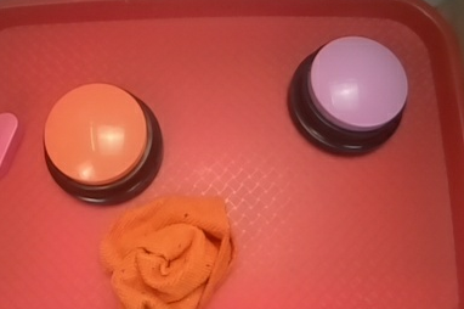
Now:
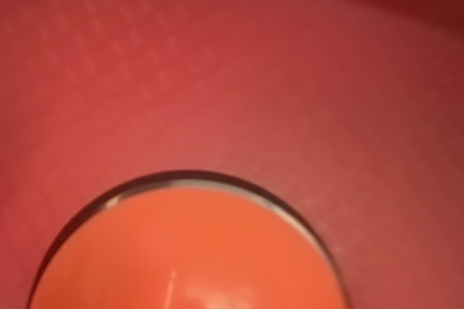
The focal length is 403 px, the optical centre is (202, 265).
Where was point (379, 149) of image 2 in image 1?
[161, 72]
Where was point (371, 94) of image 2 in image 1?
[154, 54]
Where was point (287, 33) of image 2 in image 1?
[117, 42]
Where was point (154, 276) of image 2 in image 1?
[78, 115]
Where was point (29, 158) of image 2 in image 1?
[32, 110]
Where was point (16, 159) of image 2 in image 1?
[28, 111]
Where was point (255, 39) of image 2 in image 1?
[106, 47]
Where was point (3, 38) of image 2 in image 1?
[13, 71]
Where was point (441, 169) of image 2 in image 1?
[188, 73]
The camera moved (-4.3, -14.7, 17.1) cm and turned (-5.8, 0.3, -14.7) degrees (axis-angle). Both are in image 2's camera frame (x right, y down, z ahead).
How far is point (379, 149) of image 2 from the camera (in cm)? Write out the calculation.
In image 1: (161, 72)
Lens distortion: small
Corrected for the turn = (161, 72) rotated by (5.8, -0.3, 14.7) degrees = (215, 15)
Disparity in x = 215 - 379 = -164 px
Pixels from centre = 215 - 202 = 13 px
Depth = (focal length × move right - pixels from centre × move ahead) / disparity = (403 × (-4.3) - 13 × 17.1) / (-164) = (-1732.9 - 222.3) / (-164) = -1955.2 / (-164) = 11.9 cm
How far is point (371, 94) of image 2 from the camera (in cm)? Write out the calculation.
In image 1: (154, 54)
Lens distortion: small
Corrected for the turn = (154, 54) rotated by (5.8, -0.3, 14.7) degrees = (213, -7)
Disparity in x = 213 - 371 = -158 px
Pixels from centre = 213 - 202 = 11 px
Depth = (focal length × move right - pixels from centre × move ahead) / disparity = (403 × (-4.3) - 11 × 17.1) / (-158) = (-1732.9 - 188.1) / (-158) = -1921 / (-158) = 12.2 cm
